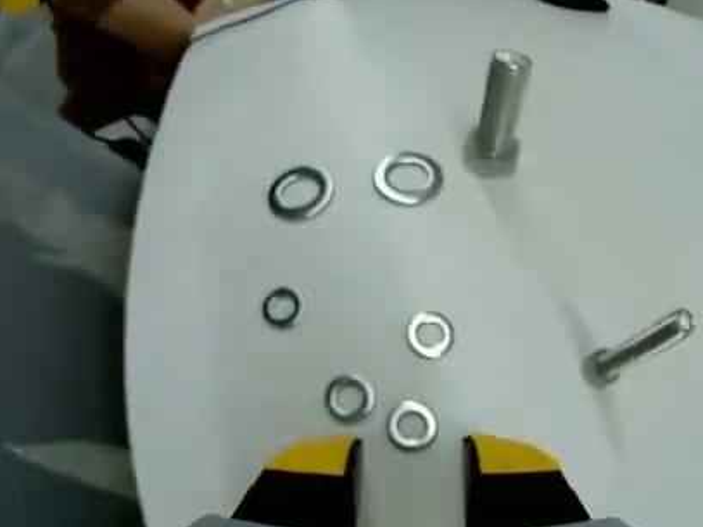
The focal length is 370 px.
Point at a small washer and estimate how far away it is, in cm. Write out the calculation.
Position in the image: (410, 408)
Opposite edges: (387, 425), (436, 425)
Apparent size = 436 - 387 = 49 px
Actual size ≈ 1.8 cm
Distance = focal length × actual size / apparent size = 370 × 1.8 / 49 = 13.6 cm
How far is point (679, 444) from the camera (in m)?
0.118
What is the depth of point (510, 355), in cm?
14.4
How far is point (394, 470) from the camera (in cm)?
12.4
